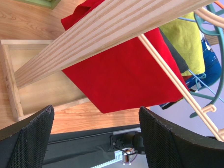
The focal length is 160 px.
For the fingers to line up with the slanted side post at pixel <103, 36>, the hand should shift 0.008 meters to the right.
Measured along the approach axis, the fingertips are short of the slanted side post at pixel <103, 36> by 0.081 meters.
